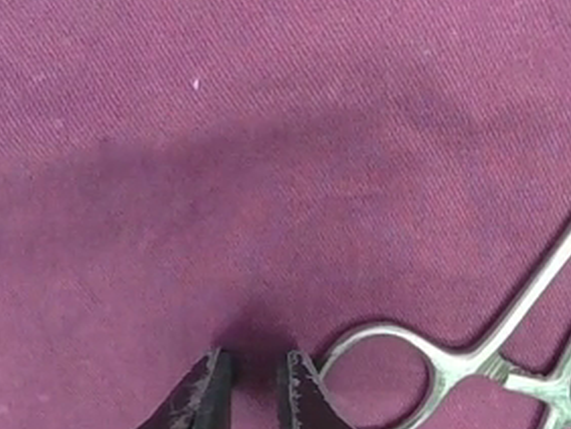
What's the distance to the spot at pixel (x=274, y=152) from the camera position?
About 132 mm.

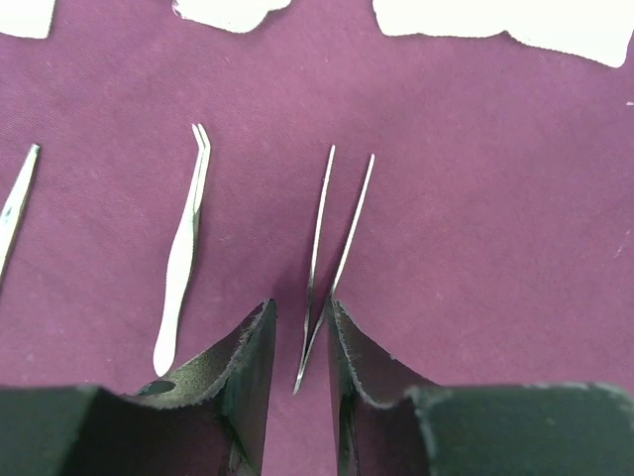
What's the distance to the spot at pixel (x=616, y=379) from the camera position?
About 178 mm.

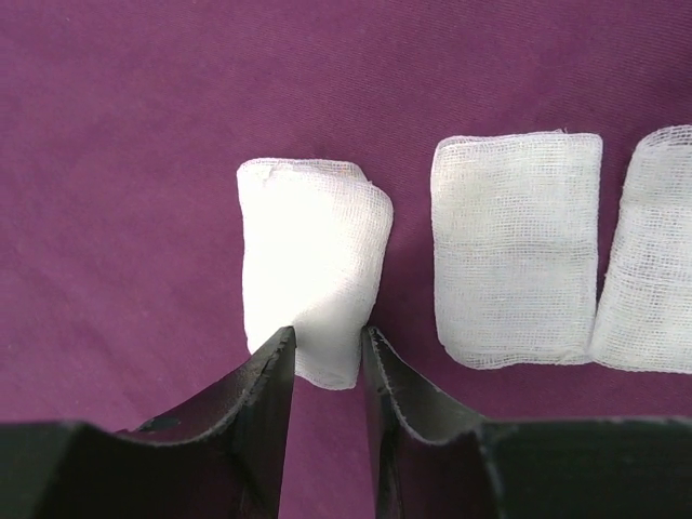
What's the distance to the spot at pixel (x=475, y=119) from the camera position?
About 127 mm.

